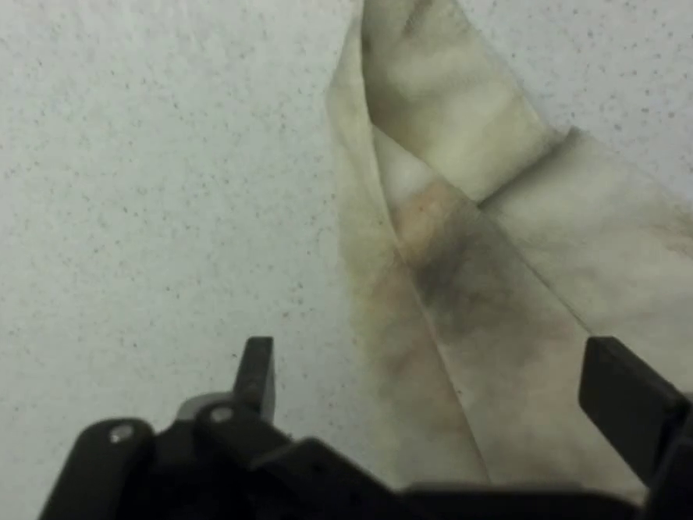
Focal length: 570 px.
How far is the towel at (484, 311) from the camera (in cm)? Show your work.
Actual size ≈ 17.2 cm
Edges: (382, 436), (616, 153)
Size in pixels = √((616 − 382)² + (436 − 153)²) = 367 px
Depth = focal length × actual size / size in pixels = 570 × 17.2 / 367 = 26.7 cm
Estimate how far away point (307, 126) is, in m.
0.273
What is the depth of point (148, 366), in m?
0.317
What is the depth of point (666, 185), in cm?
24.3
